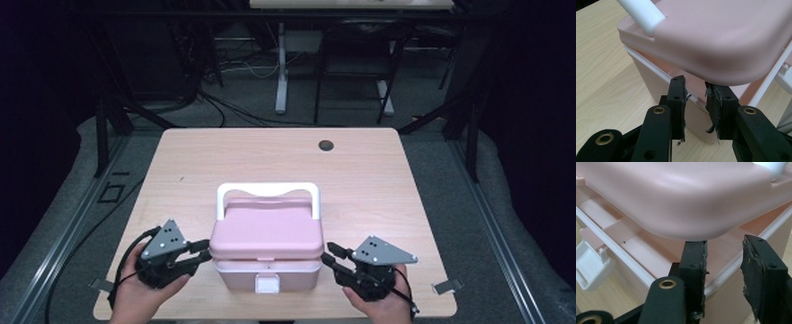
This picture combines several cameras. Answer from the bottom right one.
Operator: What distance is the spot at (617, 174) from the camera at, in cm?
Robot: It's roughly 11.7 cm from the lens.
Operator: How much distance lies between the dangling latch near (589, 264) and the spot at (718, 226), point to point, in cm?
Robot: I'd say 13.4 cm.
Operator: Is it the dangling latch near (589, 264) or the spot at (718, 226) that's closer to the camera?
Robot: the spot at (718, 226)
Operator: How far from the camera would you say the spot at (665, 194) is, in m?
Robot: About 0.089 m from the camera.
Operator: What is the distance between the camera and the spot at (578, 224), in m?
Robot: Looks like 0.413 m.
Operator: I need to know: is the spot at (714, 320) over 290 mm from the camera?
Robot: No
